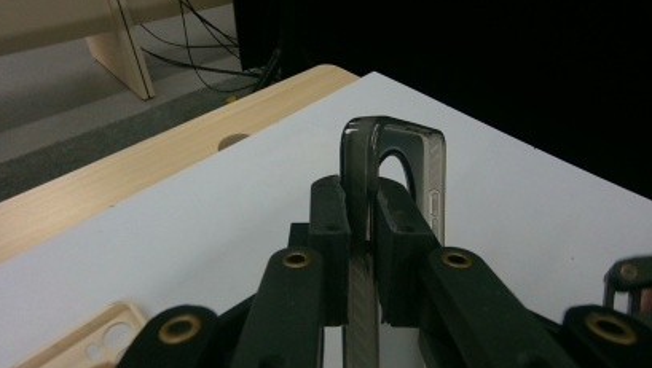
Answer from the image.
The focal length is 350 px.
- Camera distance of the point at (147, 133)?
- 57.2 in.
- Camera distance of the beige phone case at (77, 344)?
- 9.1 in.
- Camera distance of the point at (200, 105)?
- 63.7 in.
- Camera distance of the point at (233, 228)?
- 12.2 in.
